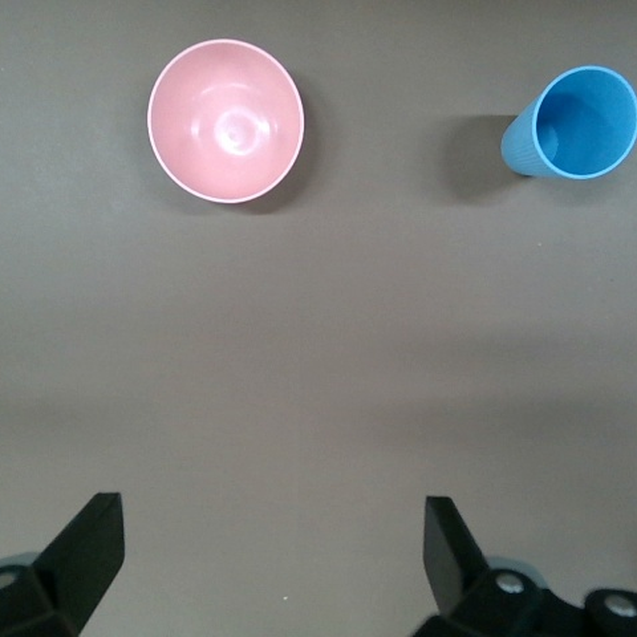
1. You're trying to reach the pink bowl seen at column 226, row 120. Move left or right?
left
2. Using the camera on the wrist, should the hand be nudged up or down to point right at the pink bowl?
up
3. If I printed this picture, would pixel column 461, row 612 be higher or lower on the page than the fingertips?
lower
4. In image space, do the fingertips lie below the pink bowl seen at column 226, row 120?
yes
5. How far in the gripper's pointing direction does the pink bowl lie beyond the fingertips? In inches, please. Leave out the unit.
13.5
